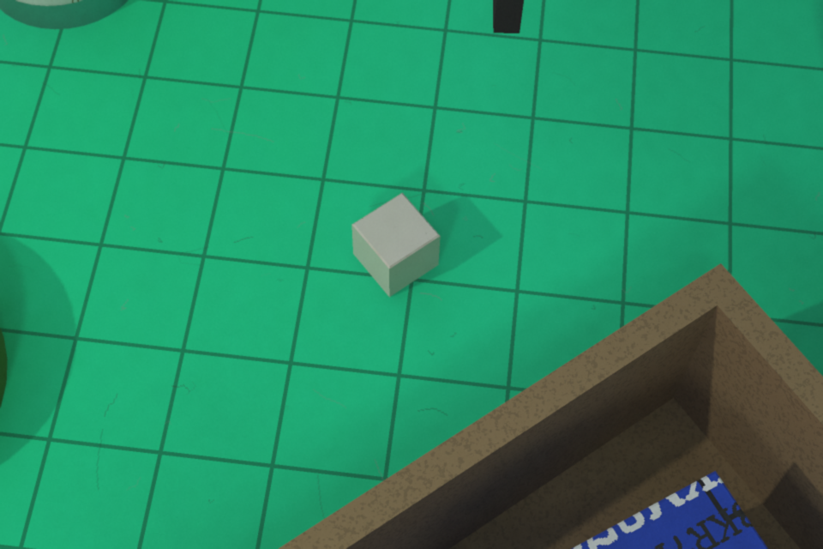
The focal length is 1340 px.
Along the viewing direction, how far away is point x=695, y=476? Measure in centimetres.
46.0
Can you estimate how far point x=607, y=491 is from the cube at x=395, y=244? Measure in centimetres.
11.4
How far is the cube at x=395, y=244 from where the picture was taken? Measure in centimetres.
47.9
Determine the additional camera distance of point x=243, y=544 over point x=680, y=505. Measure in centimetres.
6.4
what is distance of point x=607, y=491 to the camera
Measure in centimetres.
45.7
What's nearer the camera in this picture, point x=419, y=536 or point x=596, y=290?
point x=419, y=536
